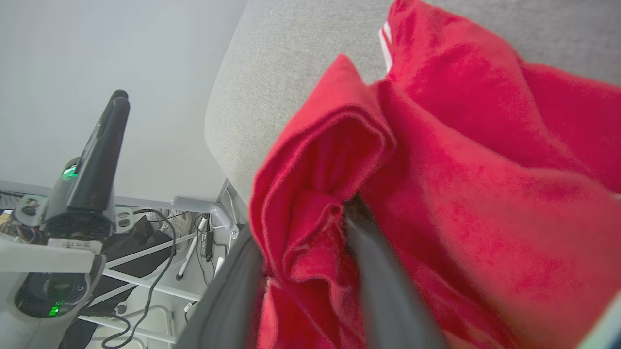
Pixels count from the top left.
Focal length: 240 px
further back: the spot at (568, 49) or the spot at (61, 221): spot at (61, 221)
estimated depth of the spot at (373, 46) (mm): 169
point-to-point distance the spot at (234, 166)–the spot at (564, 64) (mm): 292
the spot at (564, 64) distance from lens (mm): 94
direct distance the spot at (61, 221)–the spot at (283, 50) (mm): 247
further back: the spot at (234, 166) or the spot at (274, 108): spot at (234, 166)
